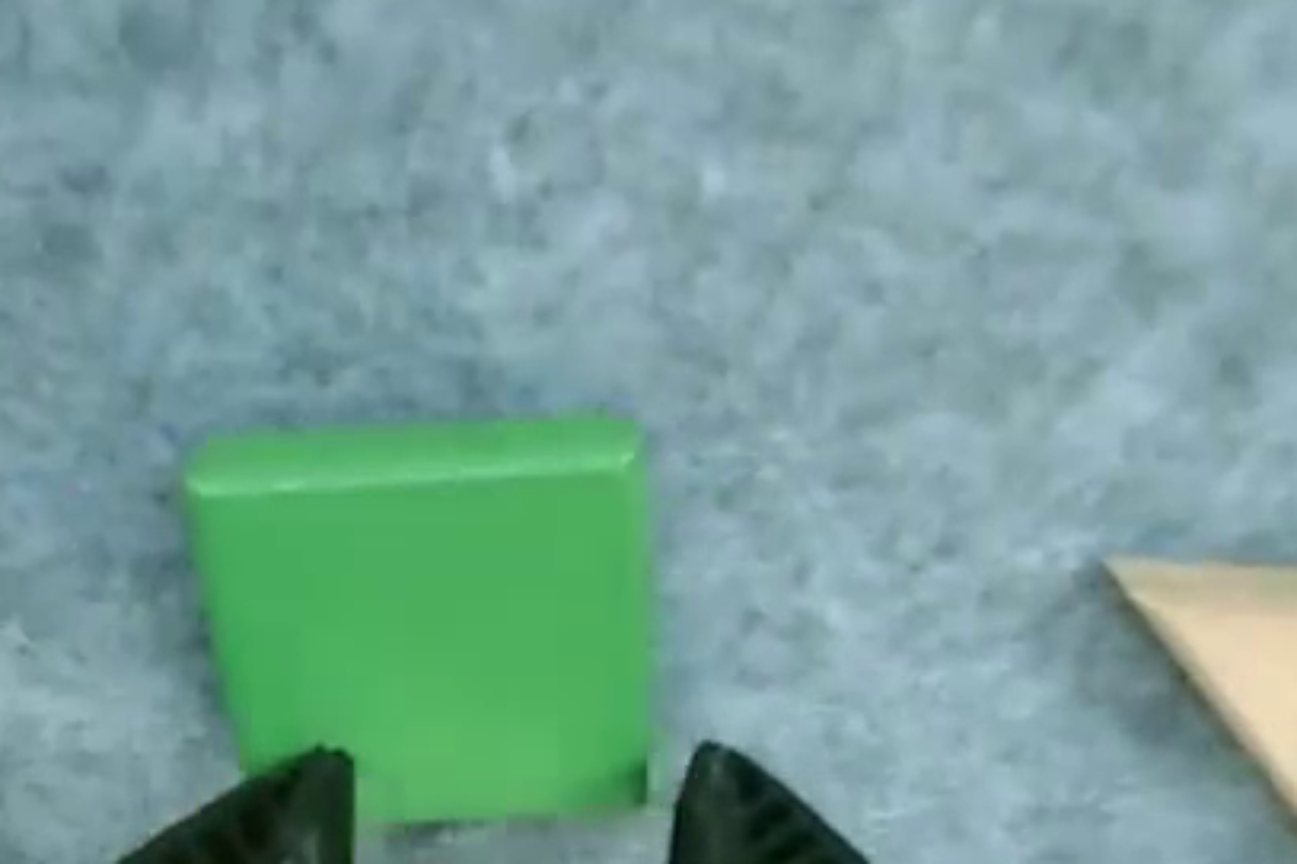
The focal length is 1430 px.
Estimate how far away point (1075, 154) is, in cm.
10.5
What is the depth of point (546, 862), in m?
0.135
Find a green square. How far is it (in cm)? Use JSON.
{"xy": [419, 610], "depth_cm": 11.4}
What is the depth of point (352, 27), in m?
0.102
